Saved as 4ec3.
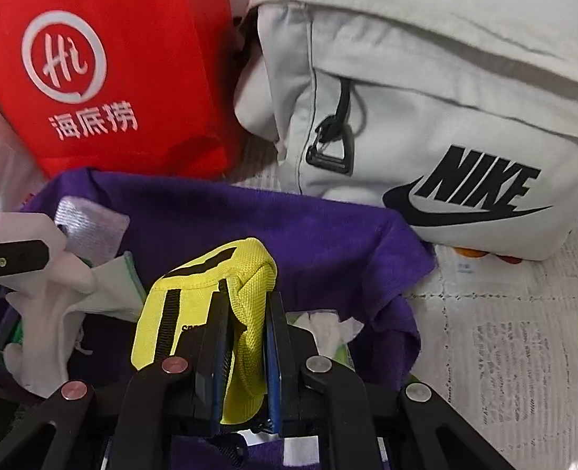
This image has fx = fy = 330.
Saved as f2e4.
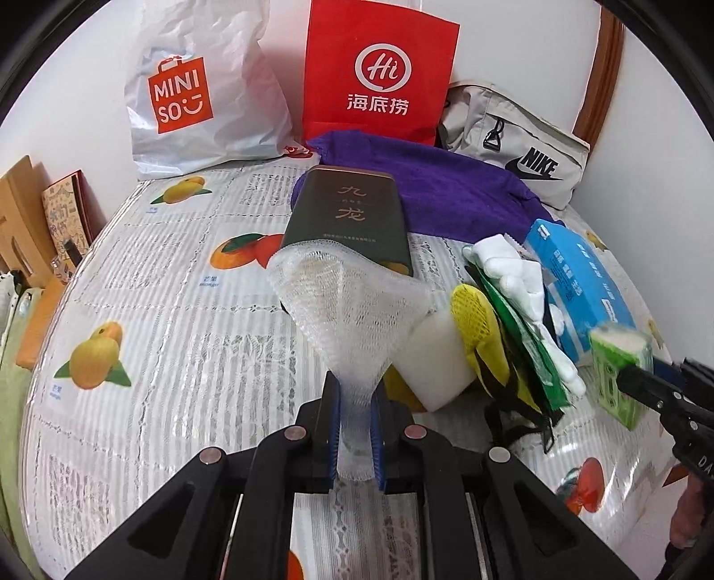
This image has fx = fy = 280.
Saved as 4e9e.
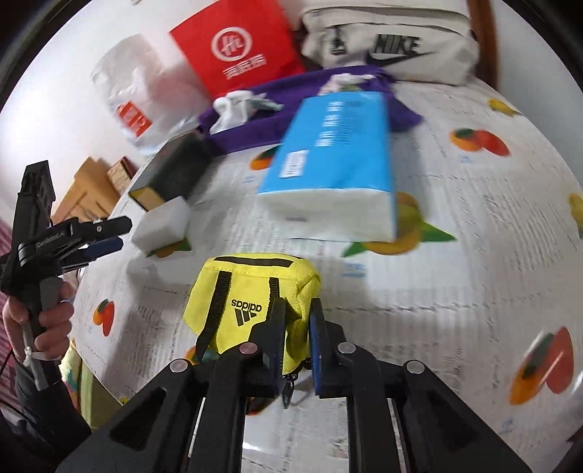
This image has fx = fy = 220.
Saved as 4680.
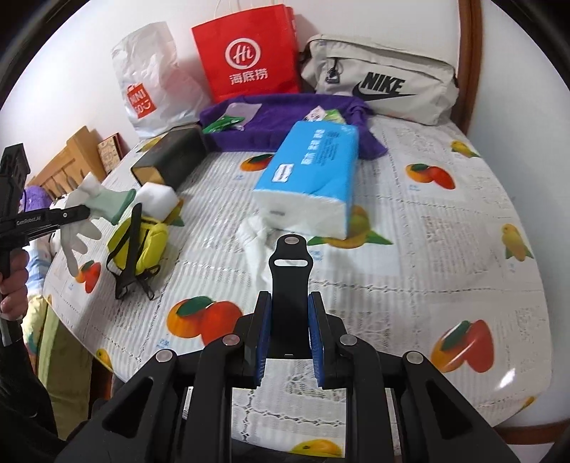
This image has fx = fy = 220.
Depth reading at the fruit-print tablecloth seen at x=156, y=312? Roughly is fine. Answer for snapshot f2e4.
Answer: approx. 18 centimeters
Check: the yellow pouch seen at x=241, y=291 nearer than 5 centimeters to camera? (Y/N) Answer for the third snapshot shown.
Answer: N
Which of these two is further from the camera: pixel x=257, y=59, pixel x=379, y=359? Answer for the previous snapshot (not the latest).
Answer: pixel x=257, y=59
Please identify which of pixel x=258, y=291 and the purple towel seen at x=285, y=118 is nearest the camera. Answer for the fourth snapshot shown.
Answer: pixel x=258, y=291
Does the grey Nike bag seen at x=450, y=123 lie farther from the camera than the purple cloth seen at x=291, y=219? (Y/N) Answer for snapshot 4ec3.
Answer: N
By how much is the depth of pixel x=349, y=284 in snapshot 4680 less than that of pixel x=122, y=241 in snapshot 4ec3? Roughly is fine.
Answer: 6 centimeters
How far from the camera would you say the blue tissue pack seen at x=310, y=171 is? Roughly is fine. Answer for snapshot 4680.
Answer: approx. 20 centimeters
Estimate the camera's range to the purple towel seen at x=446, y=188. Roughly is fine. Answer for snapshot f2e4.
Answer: approx. 35 centimeters
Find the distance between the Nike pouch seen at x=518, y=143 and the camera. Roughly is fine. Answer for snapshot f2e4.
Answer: approx. 35 centimeters
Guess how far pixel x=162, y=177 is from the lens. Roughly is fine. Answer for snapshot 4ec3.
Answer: approx. 26 centimeters
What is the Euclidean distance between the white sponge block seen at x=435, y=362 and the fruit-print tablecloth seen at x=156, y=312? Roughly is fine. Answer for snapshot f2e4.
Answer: approx. 21 centimeters
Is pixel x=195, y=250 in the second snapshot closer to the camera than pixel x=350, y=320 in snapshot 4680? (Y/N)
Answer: N
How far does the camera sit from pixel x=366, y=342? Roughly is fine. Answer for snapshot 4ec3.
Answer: approx. 19 centimeters
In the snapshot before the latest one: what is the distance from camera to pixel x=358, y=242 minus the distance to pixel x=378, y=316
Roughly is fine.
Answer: approx. 3 centimeters
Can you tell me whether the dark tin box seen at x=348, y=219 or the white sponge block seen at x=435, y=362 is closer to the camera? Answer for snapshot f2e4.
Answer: the white sponge block
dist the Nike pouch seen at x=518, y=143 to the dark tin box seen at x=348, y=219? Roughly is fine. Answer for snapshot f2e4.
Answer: approx. 42 centimeters
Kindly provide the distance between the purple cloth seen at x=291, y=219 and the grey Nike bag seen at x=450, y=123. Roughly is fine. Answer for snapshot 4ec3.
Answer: approx. 14 centimeters
